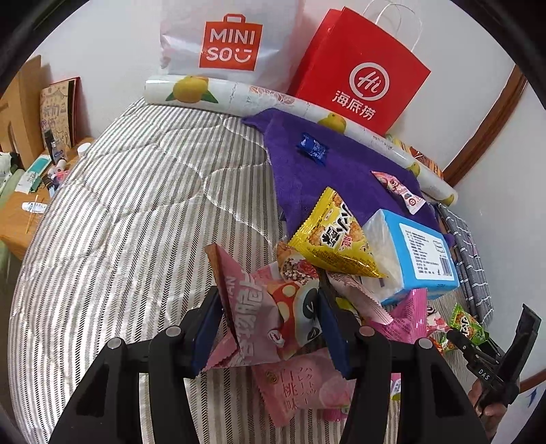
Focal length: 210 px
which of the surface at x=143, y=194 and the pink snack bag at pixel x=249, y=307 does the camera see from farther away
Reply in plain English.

The more distant is the surface at x=143, y=194.

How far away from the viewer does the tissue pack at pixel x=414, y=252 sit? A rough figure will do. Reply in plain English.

Depth: 7 inches.

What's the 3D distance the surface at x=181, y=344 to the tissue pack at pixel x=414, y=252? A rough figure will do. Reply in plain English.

roughly 8 inches

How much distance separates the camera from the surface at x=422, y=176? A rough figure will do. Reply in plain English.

Depth: 16 inches.

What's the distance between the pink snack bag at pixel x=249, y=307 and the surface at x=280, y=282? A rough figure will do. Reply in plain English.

Looks like 1 inch.

